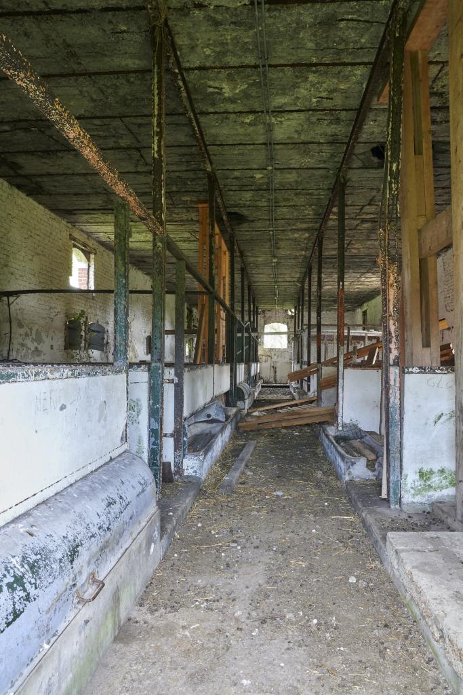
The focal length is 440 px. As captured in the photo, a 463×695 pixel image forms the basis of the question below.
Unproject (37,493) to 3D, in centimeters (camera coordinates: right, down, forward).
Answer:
(-69, 52, 158)

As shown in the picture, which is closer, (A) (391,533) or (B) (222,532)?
(A) (391,533)

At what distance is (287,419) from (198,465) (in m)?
3.54

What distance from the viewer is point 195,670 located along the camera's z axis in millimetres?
1755

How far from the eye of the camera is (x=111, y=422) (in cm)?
238

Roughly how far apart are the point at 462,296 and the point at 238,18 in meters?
3.24

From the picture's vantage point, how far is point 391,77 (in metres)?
3.44

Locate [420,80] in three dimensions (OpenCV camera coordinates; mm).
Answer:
(1562, -2203, 3658)

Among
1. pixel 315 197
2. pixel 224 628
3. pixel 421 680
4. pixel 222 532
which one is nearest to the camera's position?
pixel 421 680

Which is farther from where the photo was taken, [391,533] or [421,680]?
[391,533]

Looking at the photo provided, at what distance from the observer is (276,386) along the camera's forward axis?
20.4 m

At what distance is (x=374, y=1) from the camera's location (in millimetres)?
3738

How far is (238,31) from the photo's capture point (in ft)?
13.5

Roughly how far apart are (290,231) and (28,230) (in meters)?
5.66

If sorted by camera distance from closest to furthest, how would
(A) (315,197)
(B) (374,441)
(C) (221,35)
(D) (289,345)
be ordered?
(C) (221,35) → (B) (374,441) → (A) (315,197) → (D) (289,345)

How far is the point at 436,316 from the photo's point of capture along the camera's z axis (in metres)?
3.54

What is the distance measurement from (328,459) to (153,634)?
393 centimetres

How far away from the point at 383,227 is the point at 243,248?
8709 millimetres

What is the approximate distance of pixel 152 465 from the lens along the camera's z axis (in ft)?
10.5

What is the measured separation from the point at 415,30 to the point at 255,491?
165 inches

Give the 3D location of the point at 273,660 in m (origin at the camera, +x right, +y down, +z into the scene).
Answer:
(0.17, 1.28, 1.82)

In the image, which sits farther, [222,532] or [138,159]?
[138,159]

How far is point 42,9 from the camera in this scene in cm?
388
